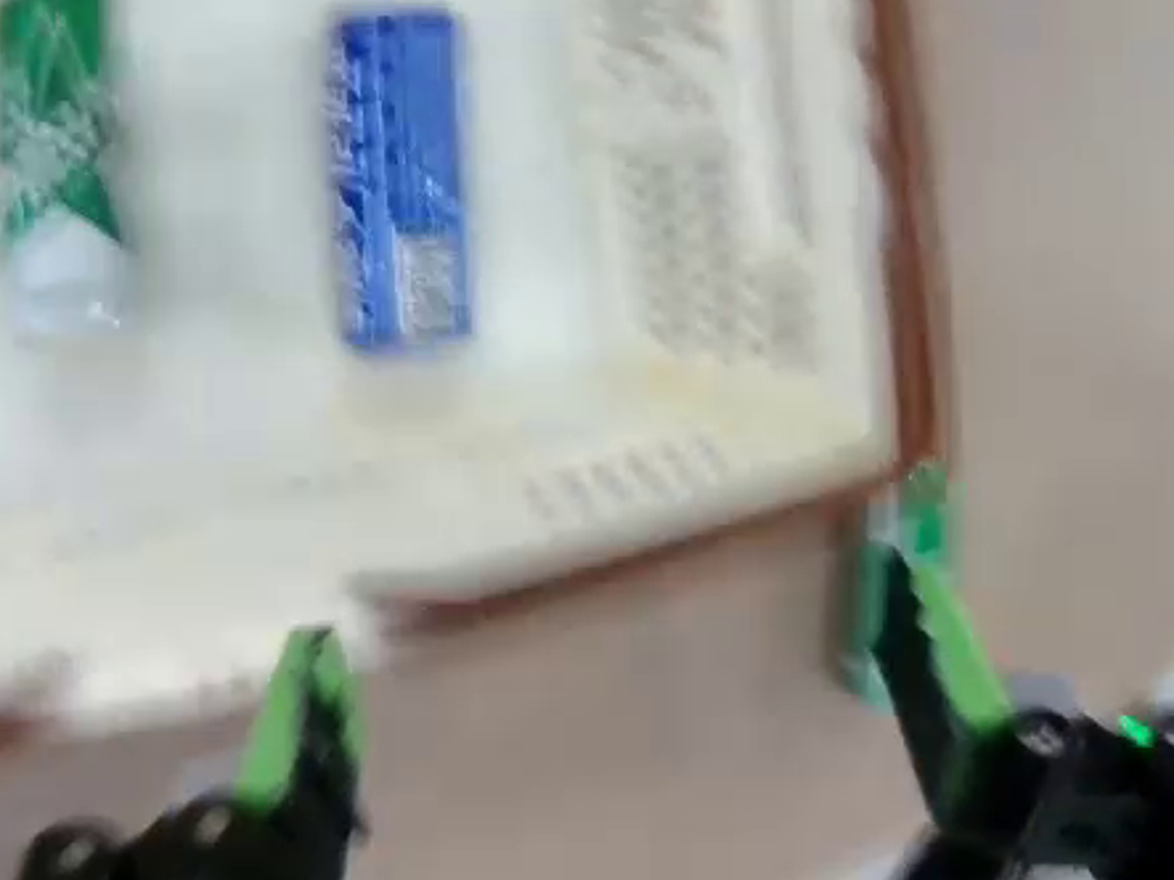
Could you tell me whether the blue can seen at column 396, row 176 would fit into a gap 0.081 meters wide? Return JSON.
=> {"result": true}
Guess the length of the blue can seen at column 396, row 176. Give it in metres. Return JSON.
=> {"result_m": 0.137}
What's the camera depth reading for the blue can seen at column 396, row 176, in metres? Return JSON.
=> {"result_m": 0.362}
